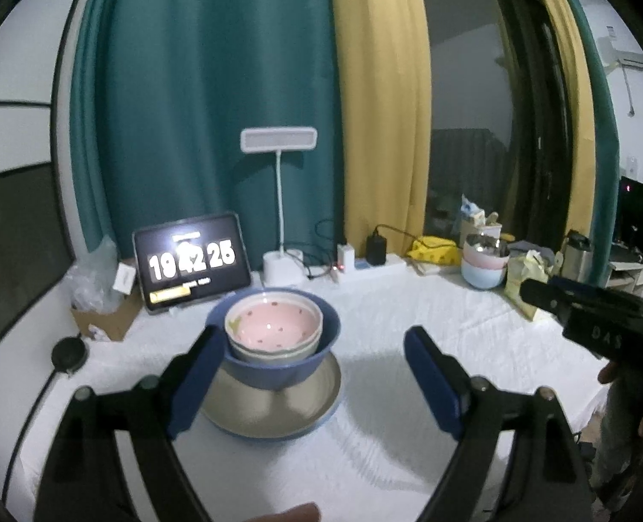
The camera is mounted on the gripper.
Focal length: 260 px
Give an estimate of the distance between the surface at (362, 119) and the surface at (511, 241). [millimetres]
Roughly 572 mm in a straight line.

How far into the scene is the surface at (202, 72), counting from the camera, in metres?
I'd say 0.436 m.

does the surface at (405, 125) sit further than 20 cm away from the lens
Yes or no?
Yes

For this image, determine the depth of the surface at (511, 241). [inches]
Around 25.6 in.

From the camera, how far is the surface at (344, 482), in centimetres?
20.0 cm from the camera.

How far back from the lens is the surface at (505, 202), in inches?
Around 48.0 in.

